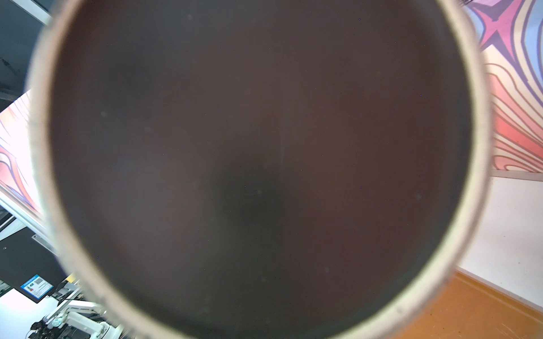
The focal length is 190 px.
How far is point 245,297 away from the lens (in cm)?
6.6

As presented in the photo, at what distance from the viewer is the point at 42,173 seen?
0.062 meters

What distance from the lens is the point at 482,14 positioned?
308mm

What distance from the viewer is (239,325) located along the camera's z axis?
6.1 cm

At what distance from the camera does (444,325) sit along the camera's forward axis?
297 mm

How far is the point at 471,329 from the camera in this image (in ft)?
0.910

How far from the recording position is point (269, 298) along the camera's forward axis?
0.066 metres

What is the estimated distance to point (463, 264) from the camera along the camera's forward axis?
13.30 inches
